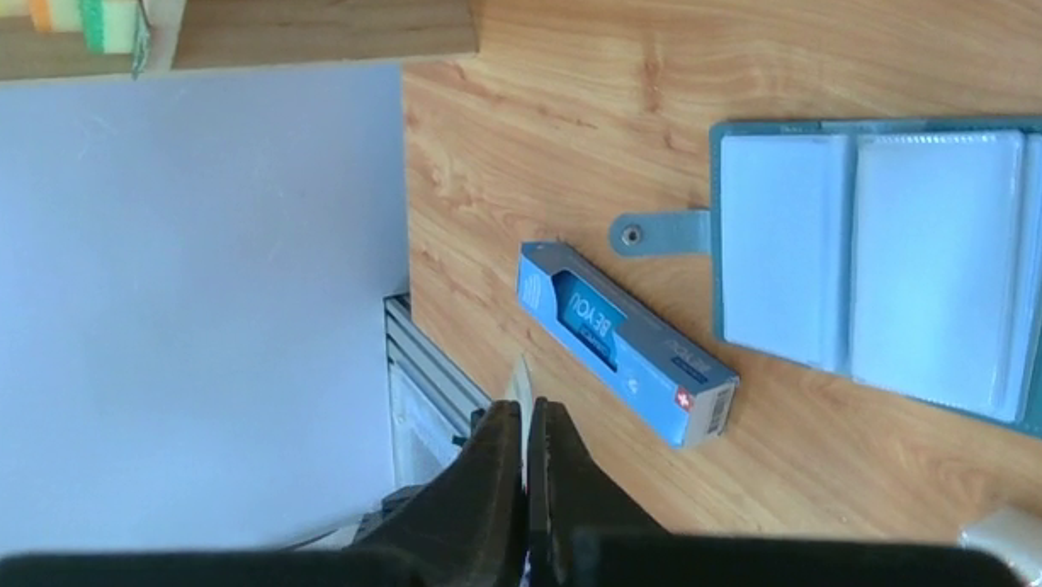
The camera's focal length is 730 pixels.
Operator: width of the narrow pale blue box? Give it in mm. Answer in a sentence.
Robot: In reality, the narrow pale blue box is 47mm wide.
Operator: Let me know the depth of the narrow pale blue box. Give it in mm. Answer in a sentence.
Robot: Seen from the camera, the narrow pale blue box lies at a depth of 382mm.
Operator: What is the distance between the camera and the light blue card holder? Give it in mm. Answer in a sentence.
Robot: The light blue card holder is at a depth of 260mm.
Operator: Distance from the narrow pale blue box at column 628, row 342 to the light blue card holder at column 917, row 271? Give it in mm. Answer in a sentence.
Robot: As the crow flies, the light blue card holder to the narrow pale blue box is 152mm.
